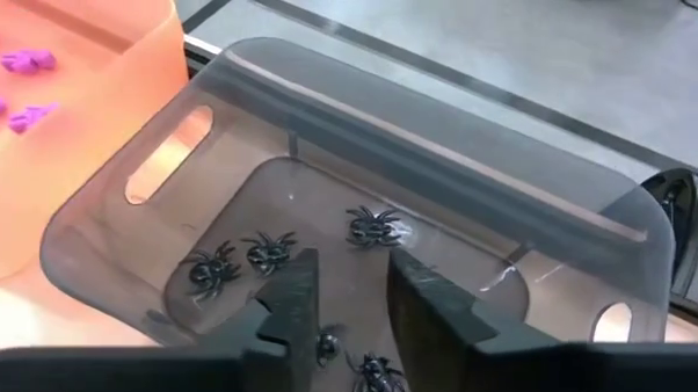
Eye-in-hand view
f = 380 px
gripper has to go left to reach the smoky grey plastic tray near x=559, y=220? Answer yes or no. No.
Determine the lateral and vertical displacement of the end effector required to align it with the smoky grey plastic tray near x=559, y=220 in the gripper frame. 4.4 inches to the right, 0.8 inches down.
